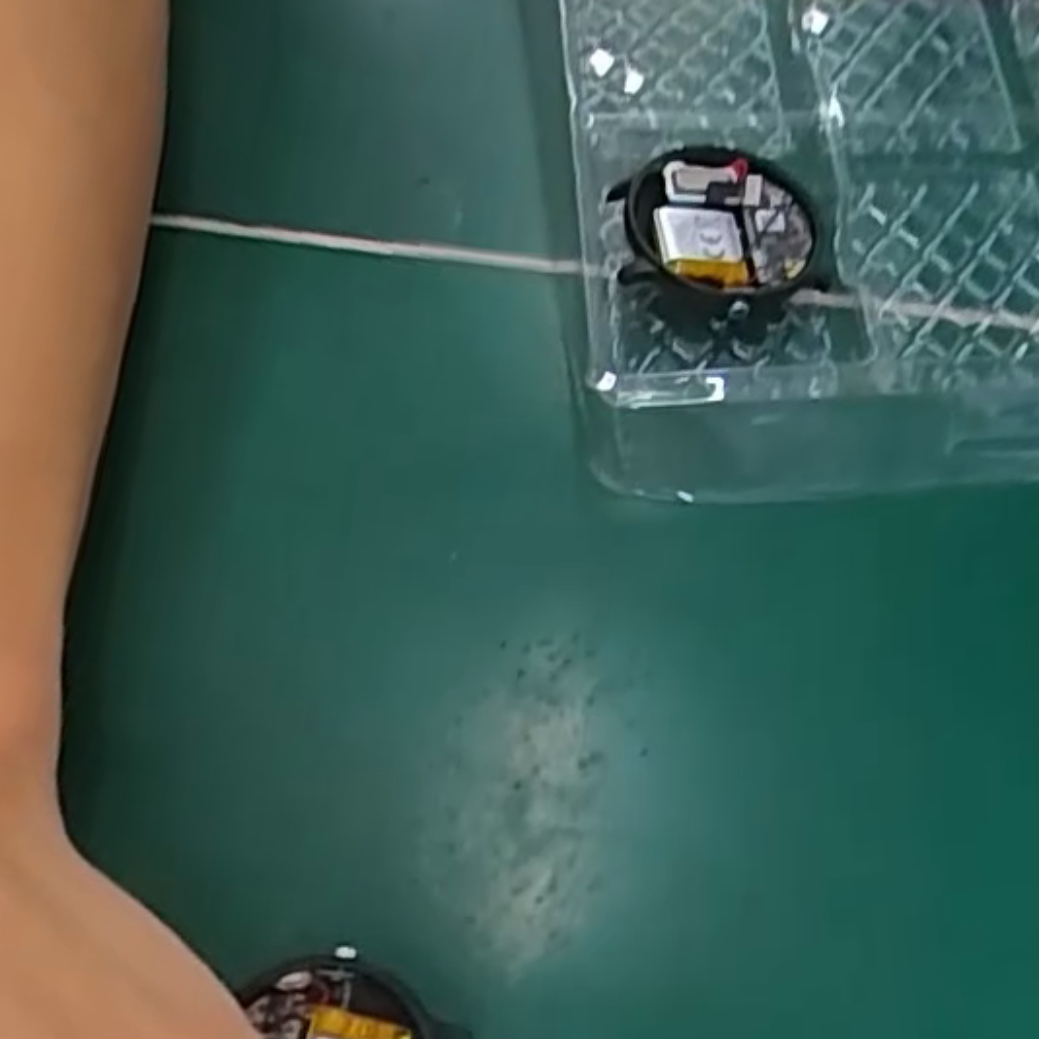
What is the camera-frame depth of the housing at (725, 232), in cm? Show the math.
Edges: (608, 202), (811, 202)
Real span parallel to the image plane ≈ 4.6 cm
Span in the image = 811 - 608 = 203 px
Focal length ≈ 1100 px
Depth = focal length × real span / span in the image = 1100 × 4.6 / 203 = 24.9 cm
